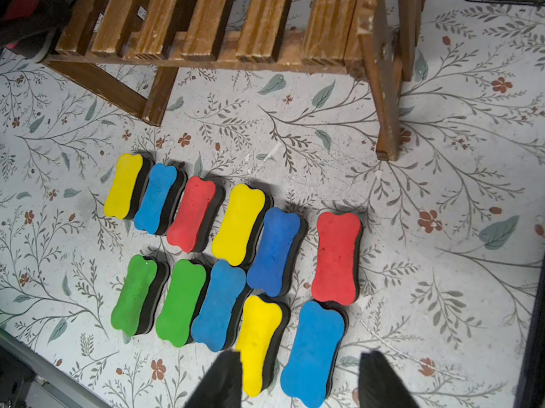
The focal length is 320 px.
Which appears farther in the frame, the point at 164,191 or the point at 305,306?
the point at 164,191

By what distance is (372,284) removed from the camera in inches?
10.65

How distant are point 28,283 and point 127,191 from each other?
194 mm

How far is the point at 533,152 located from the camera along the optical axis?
23.7 cm

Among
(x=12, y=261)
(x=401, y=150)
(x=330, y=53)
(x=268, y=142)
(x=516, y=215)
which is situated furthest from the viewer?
(x=12, y=261)

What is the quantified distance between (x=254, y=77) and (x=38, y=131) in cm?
36.2

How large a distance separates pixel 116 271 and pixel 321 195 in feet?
0.842

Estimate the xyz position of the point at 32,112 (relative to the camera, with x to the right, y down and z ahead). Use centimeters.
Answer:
(-37.2, -13.5, 52.9)

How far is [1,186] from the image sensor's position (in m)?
0.517

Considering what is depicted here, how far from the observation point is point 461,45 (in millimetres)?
276

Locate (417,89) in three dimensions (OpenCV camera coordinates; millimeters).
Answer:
(139, -103, 286)

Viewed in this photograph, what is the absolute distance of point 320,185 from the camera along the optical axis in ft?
1.011

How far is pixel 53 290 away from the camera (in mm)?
426

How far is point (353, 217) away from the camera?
0.875ft

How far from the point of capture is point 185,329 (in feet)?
1.033

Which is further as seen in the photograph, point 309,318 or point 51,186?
point 51,186

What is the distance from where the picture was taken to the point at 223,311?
0.993ft

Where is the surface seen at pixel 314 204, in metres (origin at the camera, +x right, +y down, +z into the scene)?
(0.042, -0.001, 0.307)

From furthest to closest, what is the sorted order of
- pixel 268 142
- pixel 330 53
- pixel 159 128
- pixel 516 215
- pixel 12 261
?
pixel 12 261 > pixel 159 128 > pixel 268 142 > pixel 516 215 > pixel 330 53

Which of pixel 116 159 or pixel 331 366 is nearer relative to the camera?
pixel 331 366

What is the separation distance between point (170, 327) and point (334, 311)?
16.3 cm

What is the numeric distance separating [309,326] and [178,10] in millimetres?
243

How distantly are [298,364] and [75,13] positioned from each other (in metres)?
0.311
